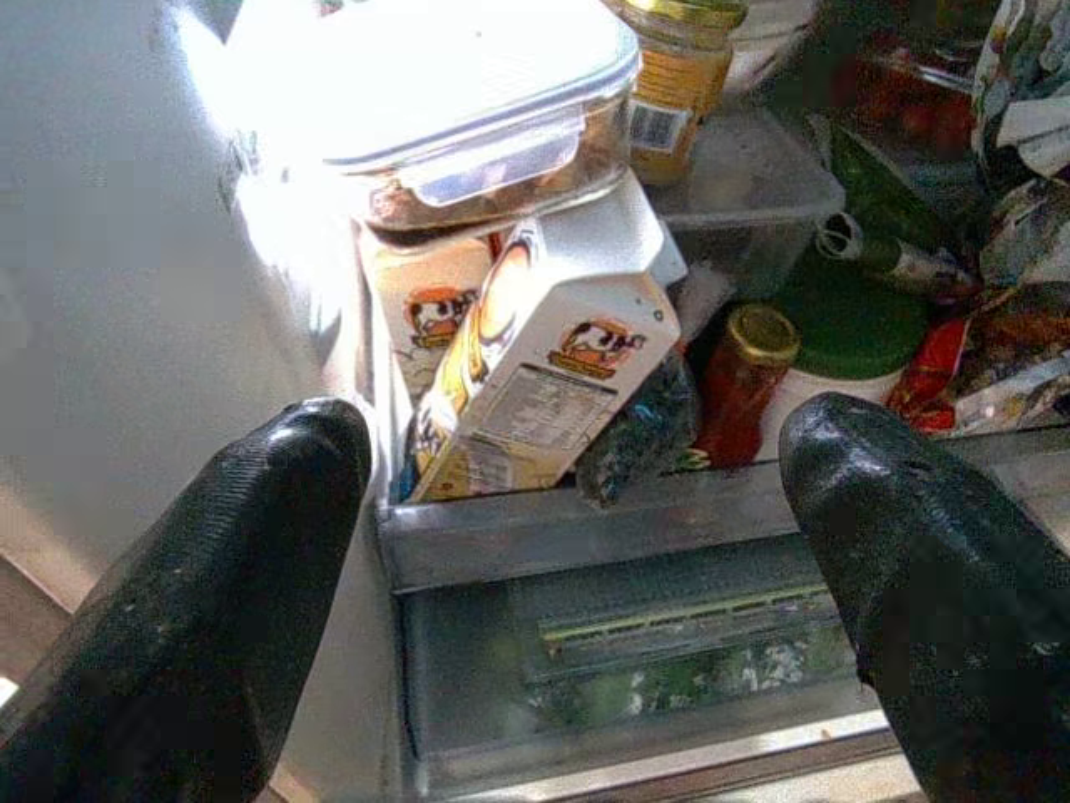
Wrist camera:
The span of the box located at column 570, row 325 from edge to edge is 8.6 cm.
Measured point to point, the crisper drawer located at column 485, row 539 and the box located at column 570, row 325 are 16.3 cm apart.
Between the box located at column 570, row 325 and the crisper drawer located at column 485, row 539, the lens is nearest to the box.
